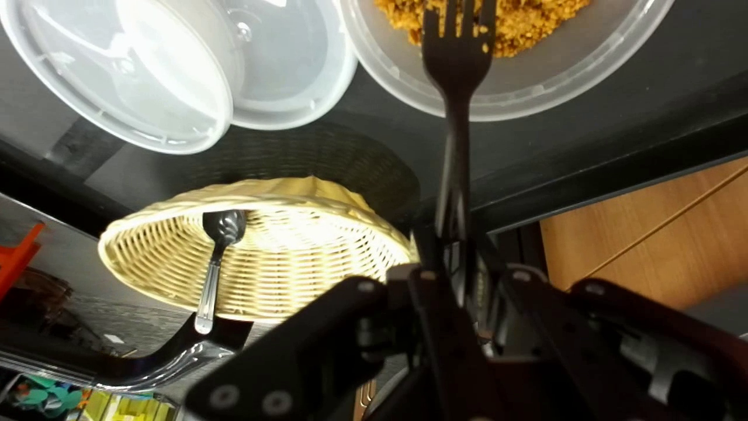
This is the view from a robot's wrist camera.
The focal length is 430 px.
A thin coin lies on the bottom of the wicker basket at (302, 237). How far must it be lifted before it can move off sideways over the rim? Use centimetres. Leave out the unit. 5
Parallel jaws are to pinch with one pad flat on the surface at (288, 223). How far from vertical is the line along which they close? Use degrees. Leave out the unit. 1
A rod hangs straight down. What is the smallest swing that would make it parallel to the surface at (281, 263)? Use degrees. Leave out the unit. 34
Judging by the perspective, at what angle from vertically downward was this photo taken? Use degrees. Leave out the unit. 53
